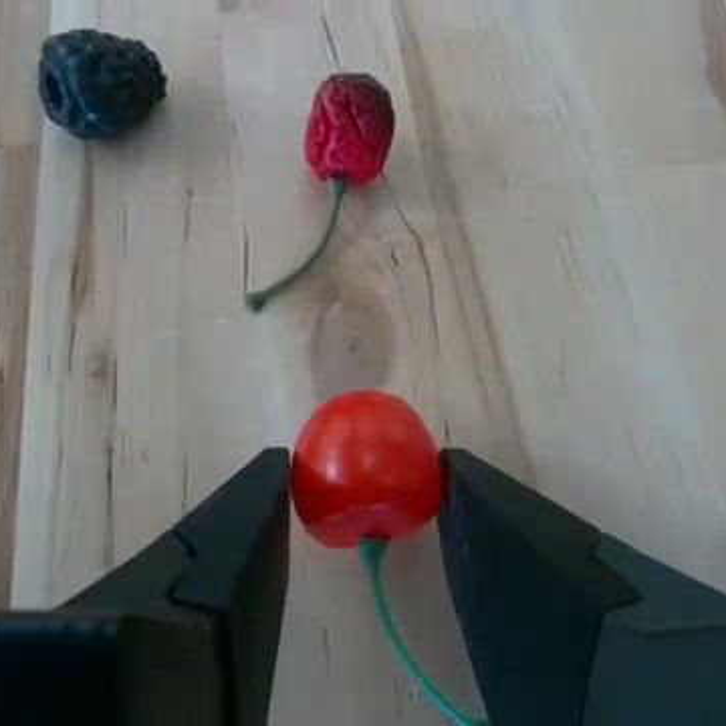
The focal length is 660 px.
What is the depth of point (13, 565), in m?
0.12
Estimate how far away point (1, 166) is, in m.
0.15
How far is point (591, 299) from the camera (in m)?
0.14
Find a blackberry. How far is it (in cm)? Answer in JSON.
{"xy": [101, 81], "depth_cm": 13.8}
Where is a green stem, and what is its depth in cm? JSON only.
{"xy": [396, 626], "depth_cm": 11.3}
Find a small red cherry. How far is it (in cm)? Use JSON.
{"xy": [368, 464], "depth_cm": 9.4}
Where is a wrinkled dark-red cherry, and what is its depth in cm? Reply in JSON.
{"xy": [351, 124], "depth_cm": 13.2}
